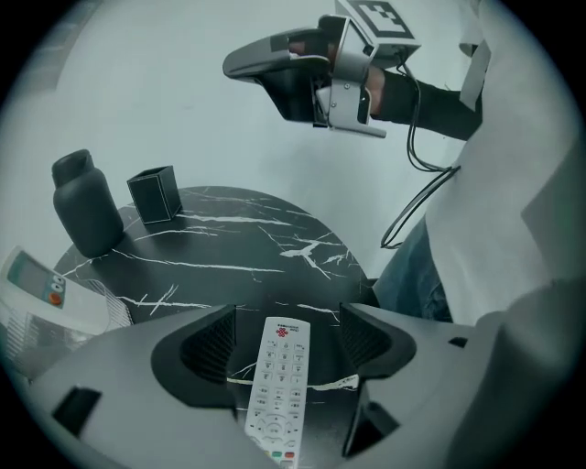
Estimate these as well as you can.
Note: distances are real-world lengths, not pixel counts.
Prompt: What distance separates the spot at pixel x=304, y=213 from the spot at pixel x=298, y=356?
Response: 33.4 centimetres.

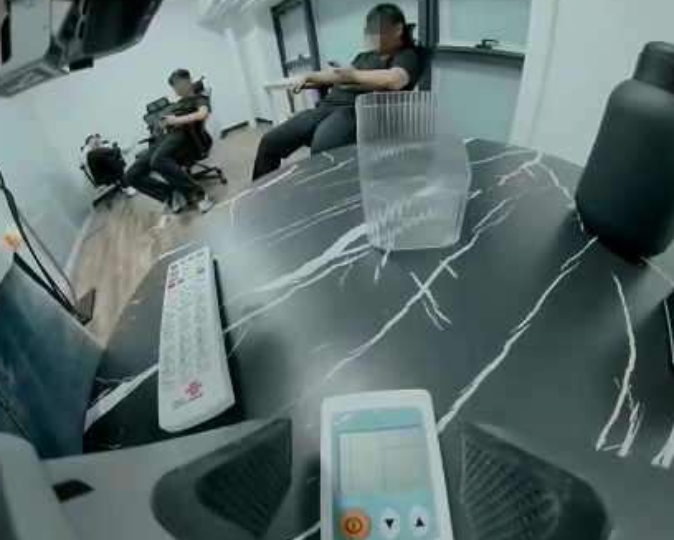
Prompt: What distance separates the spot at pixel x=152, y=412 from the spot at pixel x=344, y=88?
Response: 156.5 centimetres.

